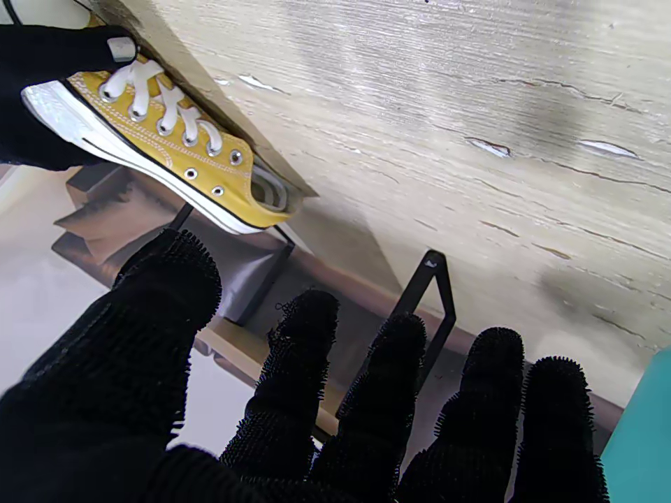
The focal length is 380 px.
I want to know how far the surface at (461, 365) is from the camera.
Around 48.0 centimetres
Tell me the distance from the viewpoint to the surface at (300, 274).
Around 60.3 centimetres
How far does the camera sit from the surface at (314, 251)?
Around 58.4 centimetres
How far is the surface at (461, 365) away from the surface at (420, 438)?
Around 10.4 centimetres
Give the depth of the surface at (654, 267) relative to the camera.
Around 17.5 centimetres
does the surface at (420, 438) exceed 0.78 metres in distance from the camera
No
